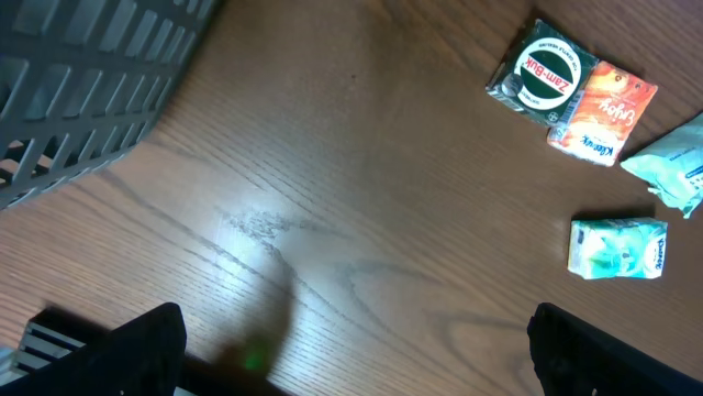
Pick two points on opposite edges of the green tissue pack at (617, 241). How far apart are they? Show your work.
Actual span ≈ 5.1 cm
Edges: (617, 220), (617, 276)
Apparent span = 276 - 220 = 56 px
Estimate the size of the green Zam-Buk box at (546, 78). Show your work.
Actual span ≈ 7.0 cm
Edges: (509, 53), (579, 100)
Apparent span = sqrt((579 - 509)^2 + (100 - 53)^2) = 84 px
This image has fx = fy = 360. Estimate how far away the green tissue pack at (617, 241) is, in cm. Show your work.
Depth = focal length * actual span / apparent span = 360 * 5.1 / 56 = 32.8 cm
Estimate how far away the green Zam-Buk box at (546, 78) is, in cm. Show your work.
Depth = focal length * actual span / apparent span = 360 * 7.0 / 84 = 30.0 cm
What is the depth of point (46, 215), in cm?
32.4
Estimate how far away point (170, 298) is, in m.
0.347
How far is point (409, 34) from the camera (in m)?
0.300
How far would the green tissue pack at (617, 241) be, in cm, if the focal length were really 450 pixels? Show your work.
Depth = focal length * actual span / apparent span = 450 * 5.1 / 56 = 41.0 cm
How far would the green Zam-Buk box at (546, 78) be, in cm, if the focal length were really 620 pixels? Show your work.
Depth = focal length * actual span / apparent span = 620 * 7.0 / 84 = 51.7 cm
